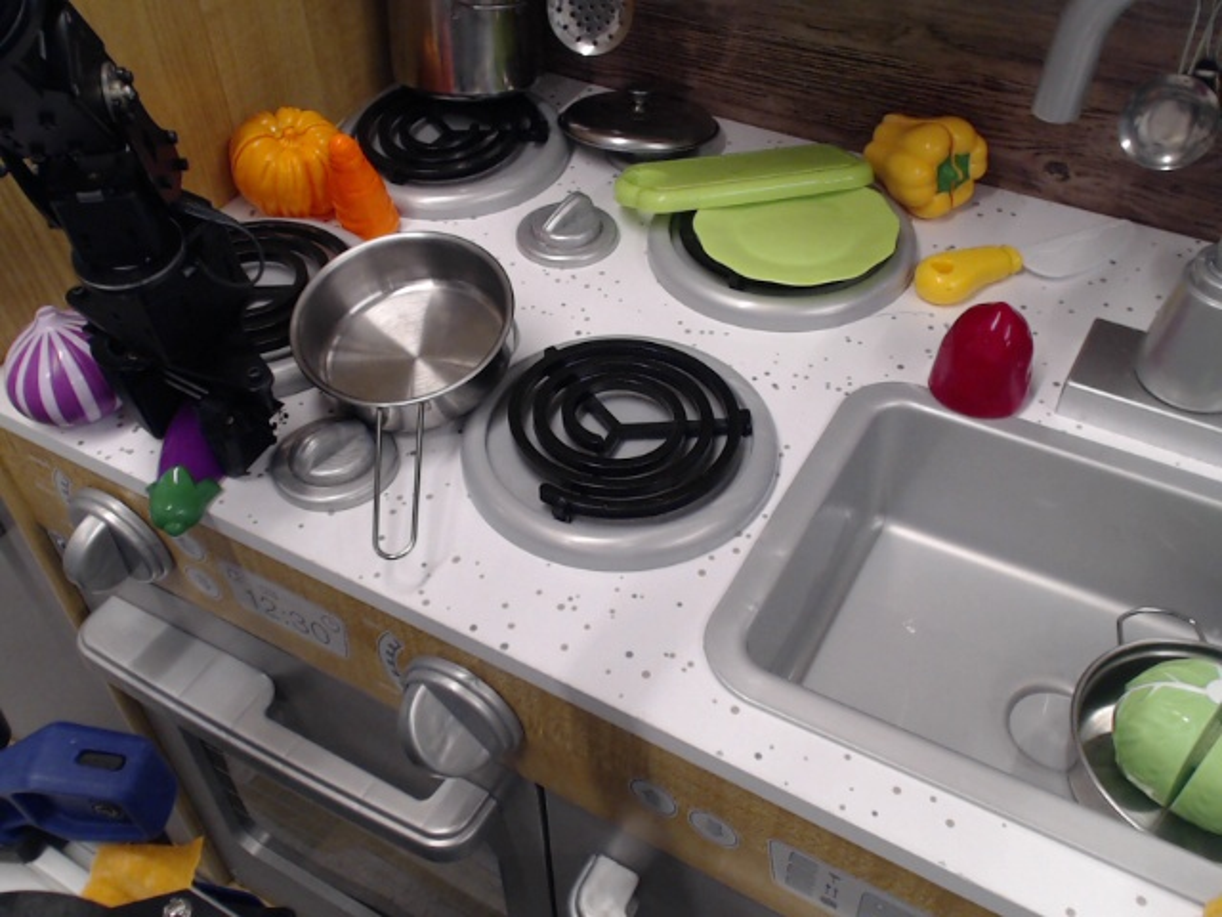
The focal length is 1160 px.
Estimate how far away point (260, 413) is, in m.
0.456
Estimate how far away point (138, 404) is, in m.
0.491
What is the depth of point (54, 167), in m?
0.398
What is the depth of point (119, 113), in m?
0.368
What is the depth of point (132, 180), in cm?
39.3
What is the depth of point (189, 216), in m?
0.436
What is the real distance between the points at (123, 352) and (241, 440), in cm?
5.9
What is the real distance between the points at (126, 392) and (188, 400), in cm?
3.8
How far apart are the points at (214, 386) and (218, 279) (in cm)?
4.2
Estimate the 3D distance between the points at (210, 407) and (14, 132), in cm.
13.4
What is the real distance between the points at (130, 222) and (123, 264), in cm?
2.0
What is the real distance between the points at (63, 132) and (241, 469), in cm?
17.0
